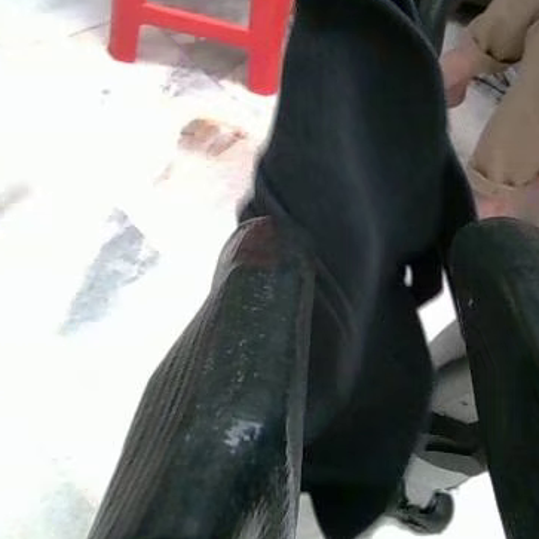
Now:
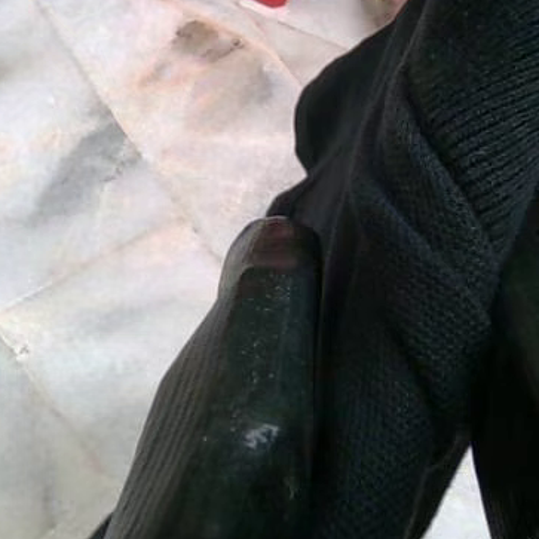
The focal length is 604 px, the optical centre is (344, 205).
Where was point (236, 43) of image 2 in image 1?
[237, 135]
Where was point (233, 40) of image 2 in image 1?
[234, 132]
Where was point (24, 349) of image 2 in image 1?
[66, 457]
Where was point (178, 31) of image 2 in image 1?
[182, 131]
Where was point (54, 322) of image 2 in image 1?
[93, 426]
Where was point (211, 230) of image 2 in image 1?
hidden
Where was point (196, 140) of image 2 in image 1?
[210, 231]
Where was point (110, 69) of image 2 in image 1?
[123, 175]
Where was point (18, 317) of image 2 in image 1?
[59, 424]
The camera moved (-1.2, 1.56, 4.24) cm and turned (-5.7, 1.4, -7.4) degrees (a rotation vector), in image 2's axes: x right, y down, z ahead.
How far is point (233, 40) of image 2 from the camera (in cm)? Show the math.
Match in image 1: (234, 132)
Lens distortion: small
With the camera's turn undone = (234, 132) rotated by (5.7, -1.4, 7.4) degrees = (231, 55)
Parallax in y = 55 - 40 = 15 px
Pixels from centre = 55 - 205 = -150 px
Depth = (focal length * move down - pixels from centre * move ahead) / parallax = (604 * 1.56 - (-150) * 4.24) / 15 = (942.24 - (-636)) / 15 = 1578.24 / 15 = 105.2 cm
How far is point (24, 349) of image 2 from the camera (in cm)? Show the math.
Match in image 1: (66, 457)
Lens distortion: small
With the camera's turn undone = (66, 457) rotated by (5.7, -1.4, 7.4) degrees = (32, 354)
Parallax in x = 32 - 24 = 8 px, too small to triangulate
Estimated depth ~ 70.1 cm
